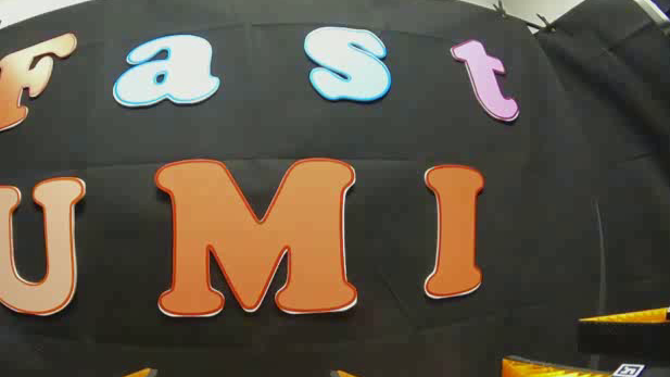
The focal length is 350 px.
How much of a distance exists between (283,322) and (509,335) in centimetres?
60.9

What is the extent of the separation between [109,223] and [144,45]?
0.48m

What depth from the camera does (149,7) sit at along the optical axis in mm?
693

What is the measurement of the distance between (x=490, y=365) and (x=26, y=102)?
136.3cm

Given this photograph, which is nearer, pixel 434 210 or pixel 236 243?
pixel 236 243

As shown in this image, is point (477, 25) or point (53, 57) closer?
point (53, 57)

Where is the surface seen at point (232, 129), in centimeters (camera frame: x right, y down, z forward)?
(-19.7, -13.7, 66.6)

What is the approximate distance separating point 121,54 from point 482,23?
112.5 cm

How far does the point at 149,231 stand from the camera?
57.3cm

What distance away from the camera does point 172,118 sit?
2.095ft

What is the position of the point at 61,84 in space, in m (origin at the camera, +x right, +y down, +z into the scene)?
(-0.594, -0.310, 0.588)

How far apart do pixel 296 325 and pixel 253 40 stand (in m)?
0.71

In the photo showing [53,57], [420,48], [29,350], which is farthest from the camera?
[420,48]

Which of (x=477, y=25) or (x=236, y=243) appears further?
(x=477, y=25)

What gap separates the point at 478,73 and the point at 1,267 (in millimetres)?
1330

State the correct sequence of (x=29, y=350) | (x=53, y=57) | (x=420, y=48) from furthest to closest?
(x=420, y=48)
(x=53, y=57)
(x=29, y=350)

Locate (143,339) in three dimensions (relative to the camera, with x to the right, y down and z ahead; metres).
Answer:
(-0.350, 0.322, 0.522)

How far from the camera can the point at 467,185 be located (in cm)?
78.4

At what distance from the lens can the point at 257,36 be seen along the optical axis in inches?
29.21

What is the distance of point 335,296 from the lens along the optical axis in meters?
0.64

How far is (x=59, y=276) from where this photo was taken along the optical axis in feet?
1.64

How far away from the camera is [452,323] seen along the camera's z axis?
0.71 meters

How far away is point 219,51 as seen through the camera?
70.5cm
